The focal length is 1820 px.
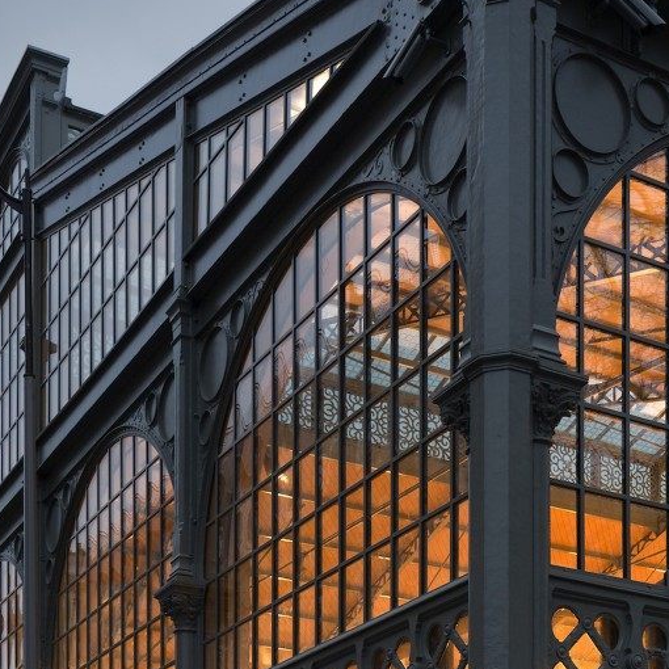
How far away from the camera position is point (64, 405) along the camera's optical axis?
35716 millimetres

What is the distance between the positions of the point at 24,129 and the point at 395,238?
21.1 metres

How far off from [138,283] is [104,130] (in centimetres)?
398

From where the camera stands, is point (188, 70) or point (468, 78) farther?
point (188, 70)

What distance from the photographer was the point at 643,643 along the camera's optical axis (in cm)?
1957

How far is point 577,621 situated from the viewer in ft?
62.7

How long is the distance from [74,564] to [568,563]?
17844 millimetres

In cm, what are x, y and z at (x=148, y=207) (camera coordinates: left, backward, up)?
(327, -3236, 222)

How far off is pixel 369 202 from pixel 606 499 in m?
5.49

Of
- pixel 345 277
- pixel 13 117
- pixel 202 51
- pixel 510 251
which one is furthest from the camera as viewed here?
pixel 13 117

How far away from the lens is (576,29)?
20969mm

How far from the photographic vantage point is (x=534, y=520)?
18.8 metres

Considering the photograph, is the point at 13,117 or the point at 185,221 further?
the point at 13,117

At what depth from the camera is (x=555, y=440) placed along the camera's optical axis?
19725 millimetres

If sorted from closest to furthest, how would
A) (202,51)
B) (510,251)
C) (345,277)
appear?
(510,251) < (345,277) < (202,51)

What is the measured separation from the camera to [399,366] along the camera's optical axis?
2202 cm

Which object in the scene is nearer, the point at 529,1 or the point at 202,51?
the point at 529,1

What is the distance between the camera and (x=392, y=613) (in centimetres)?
2099

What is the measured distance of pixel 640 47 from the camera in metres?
21.5

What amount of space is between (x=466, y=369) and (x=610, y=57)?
14.9 ft

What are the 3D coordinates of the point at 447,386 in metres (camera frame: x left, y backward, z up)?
(-1.22, -19.51, -0.56)

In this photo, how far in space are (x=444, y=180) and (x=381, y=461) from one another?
11.7 ft

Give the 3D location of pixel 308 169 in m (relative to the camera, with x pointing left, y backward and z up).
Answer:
(0.35, -24.90, 2.23)
